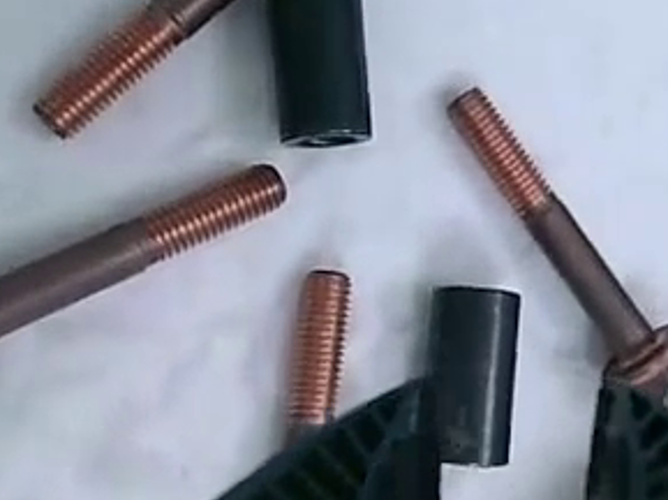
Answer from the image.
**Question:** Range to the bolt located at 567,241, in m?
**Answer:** Close to 0.21 metres.

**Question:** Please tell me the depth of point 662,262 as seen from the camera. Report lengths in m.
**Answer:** Close to 0.22 metres.

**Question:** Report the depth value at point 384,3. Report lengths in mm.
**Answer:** Approximately 213 millimetres.

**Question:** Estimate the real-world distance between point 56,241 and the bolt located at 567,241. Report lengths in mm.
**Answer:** Roughly 97 millimetres in a straight line.

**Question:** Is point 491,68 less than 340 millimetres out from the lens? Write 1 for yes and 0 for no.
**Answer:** 1

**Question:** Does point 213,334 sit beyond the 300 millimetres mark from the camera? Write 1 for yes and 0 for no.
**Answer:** 0

